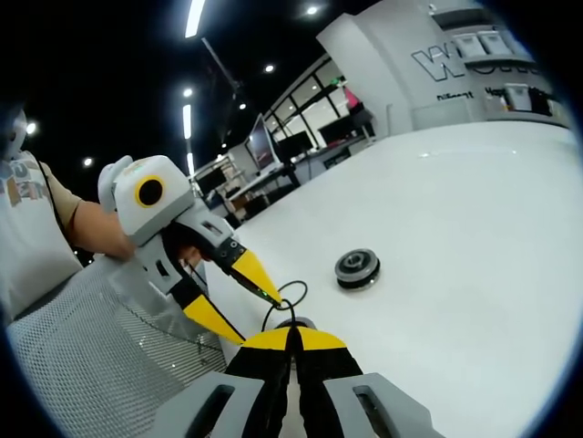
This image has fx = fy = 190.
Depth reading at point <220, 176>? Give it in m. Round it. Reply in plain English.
I'd estimate 3.4 m.
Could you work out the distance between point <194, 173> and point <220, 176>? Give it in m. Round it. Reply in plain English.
1.7 m or so.
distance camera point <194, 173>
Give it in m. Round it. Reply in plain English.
Roughly 4.4 m.
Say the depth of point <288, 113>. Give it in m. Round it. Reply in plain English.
3.8 m from the camera.
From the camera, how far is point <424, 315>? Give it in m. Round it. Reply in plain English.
I'd estimate 0.1 m.
